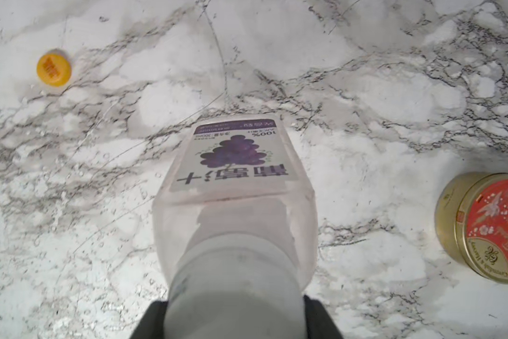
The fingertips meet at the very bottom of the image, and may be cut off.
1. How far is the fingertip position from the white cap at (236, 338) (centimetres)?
2.1 centimetres
